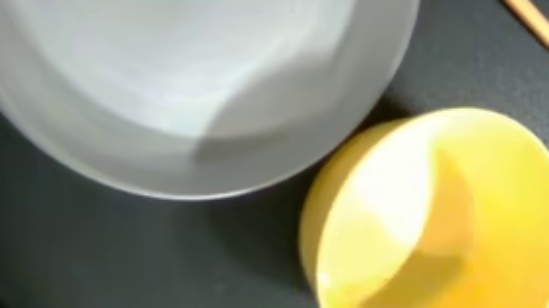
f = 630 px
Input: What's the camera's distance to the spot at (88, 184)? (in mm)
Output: roughly 253 millimetres
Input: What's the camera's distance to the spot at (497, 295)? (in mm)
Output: roughly 305 millimetres
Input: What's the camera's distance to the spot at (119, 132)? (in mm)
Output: roughly 249 millimetres
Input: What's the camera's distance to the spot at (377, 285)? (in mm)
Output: roughly 311 millimetres
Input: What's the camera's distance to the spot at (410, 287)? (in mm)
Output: roughly 314 millimetres
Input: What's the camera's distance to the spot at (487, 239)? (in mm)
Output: roughly 316 millimetres
